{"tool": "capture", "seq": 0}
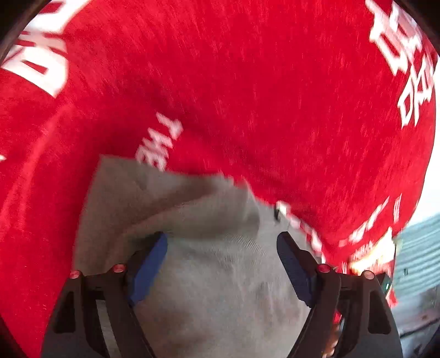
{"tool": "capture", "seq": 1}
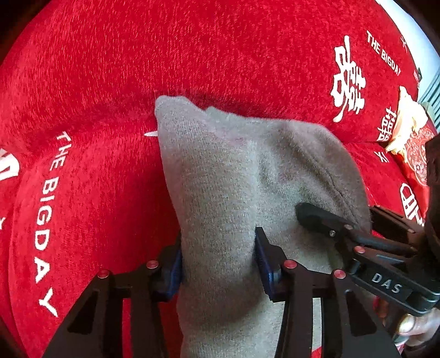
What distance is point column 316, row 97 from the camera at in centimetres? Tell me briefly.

23.1 centimeters, roughly.

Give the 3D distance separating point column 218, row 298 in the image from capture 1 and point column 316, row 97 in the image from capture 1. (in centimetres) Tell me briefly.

Around 31.2 centimeters, point to point.

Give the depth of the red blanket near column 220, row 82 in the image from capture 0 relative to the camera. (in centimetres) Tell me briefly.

11.9 centimeters or so.

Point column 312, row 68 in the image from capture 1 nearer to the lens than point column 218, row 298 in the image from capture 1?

No.

